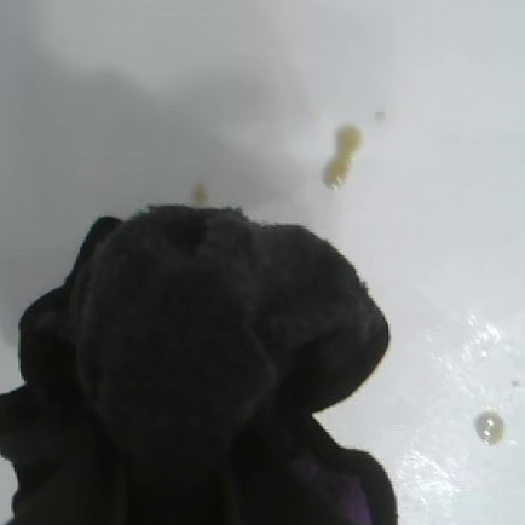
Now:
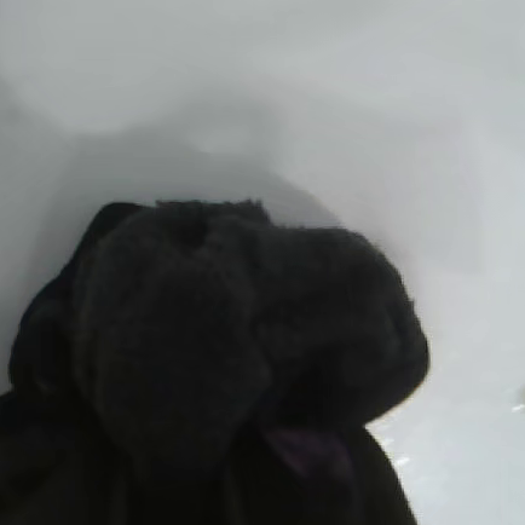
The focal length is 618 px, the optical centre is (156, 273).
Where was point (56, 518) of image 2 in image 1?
on the gripper
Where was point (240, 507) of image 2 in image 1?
on the gripper
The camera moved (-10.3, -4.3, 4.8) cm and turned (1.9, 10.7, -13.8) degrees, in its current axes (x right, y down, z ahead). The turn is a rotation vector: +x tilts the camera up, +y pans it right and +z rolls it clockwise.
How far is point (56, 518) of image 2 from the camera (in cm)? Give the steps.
In image 1: it moves with the camera, so can't triangulate
Depth: about 7.5 cm
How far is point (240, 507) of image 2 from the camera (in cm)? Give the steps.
In image 1: it moves with the camera, so can't triangulate
Depth: about 7.7 cm
